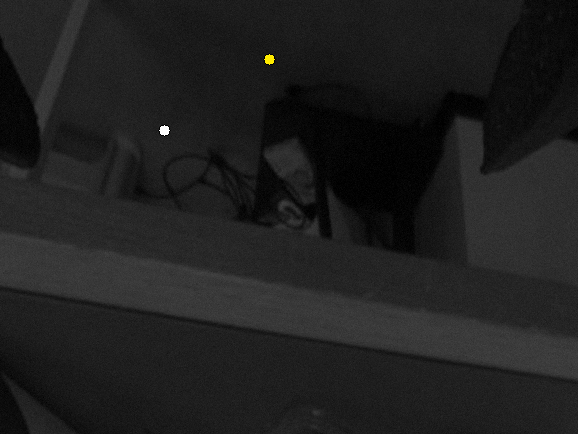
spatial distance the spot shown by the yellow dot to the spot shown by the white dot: 1.2 feet
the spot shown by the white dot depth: 4.7 feet
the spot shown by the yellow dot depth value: 4.0 feet
